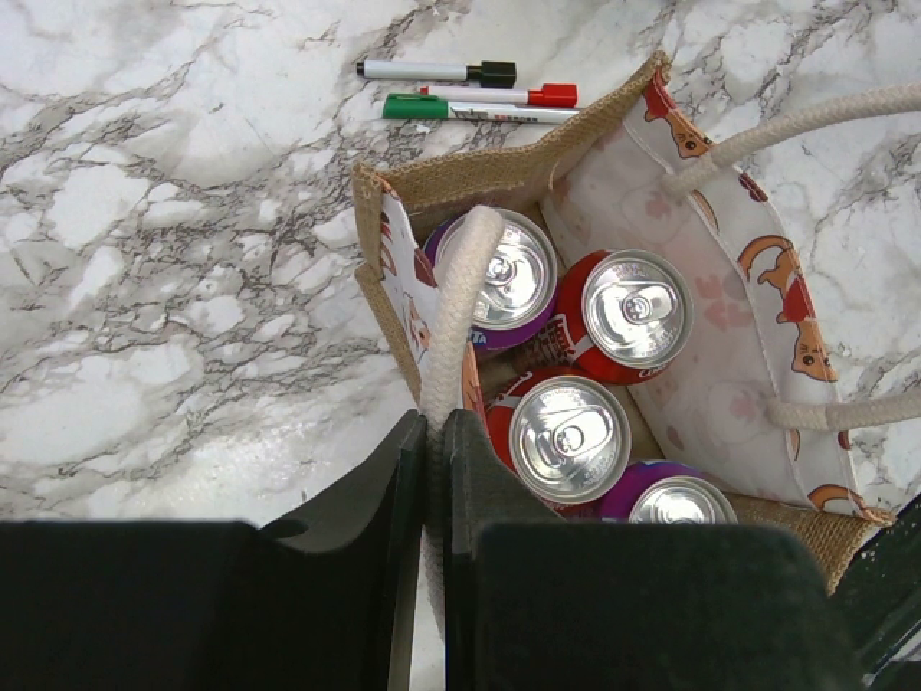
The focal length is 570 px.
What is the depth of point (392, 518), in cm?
7.9
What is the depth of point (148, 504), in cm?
31.1
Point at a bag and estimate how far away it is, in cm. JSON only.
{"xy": [746, 409], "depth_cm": 26.5}
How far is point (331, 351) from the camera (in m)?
0.338
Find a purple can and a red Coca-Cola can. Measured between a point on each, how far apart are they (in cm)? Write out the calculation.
Purple can: pixel (515, 301), depth ≈ 24.1 cm
Red Coca-Cola can: pixel (622, 323), depth ≈ 24.8 cm
Offset in the image plane ≈ 4.8 cm
Depth offset = 24.8 − 24.1 = 0.7 cm
Straight-line distance = √(offset in the image plane² + depth offset²) = √(4.8² + 0.7²) = 4.9 cm
